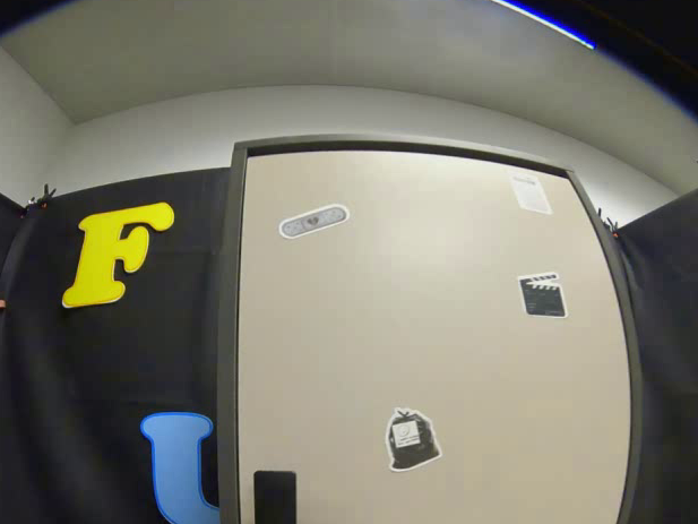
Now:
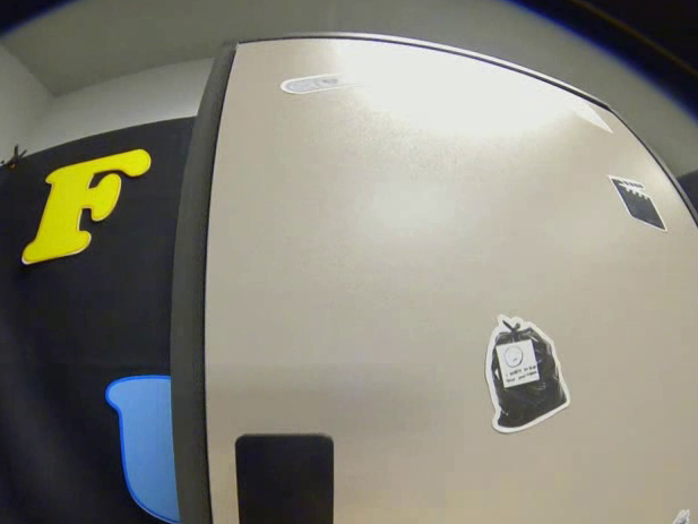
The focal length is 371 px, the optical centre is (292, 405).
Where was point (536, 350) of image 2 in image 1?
[419, 426]
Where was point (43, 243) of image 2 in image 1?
[81, 290]
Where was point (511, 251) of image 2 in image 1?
[420, 364]
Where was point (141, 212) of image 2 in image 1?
[168, 265]
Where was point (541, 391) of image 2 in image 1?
[421, 449]
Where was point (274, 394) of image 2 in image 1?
[274, 451]
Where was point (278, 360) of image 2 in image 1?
[277, 433]
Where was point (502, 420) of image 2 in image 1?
[395, 465]
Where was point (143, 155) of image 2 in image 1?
[166, 209]
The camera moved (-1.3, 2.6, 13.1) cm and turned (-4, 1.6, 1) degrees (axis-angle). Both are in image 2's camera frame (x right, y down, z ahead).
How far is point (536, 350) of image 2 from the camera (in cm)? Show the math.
Match in image 1: (419, 426)
Lens distortion: too large to triangulate
Estimated depth ~ 13.8 cm
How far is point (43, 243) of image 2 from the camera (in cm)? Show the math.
Match in image 1: (81, 290)
Lens distortion: too large to triangulate
Estimated depth ~ 56.2 cm
